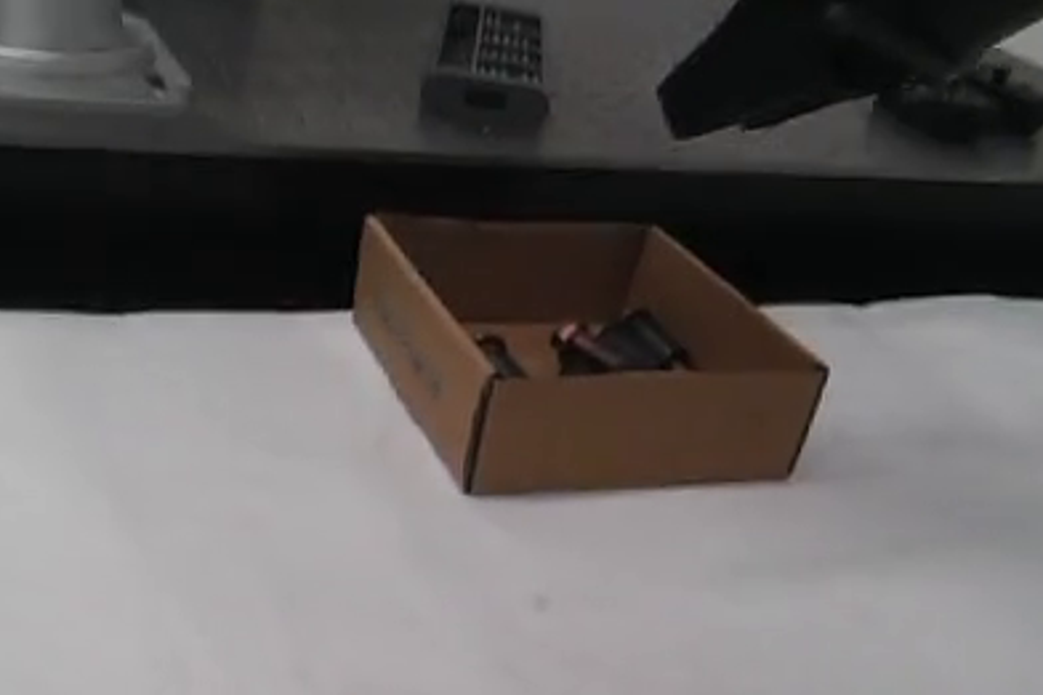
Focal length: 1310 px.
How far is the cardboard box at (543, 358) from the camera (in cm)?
53.7
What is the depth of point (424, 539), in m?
0.467
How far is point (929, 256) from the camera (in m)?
0.789
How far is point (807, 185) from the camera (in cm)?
73.1
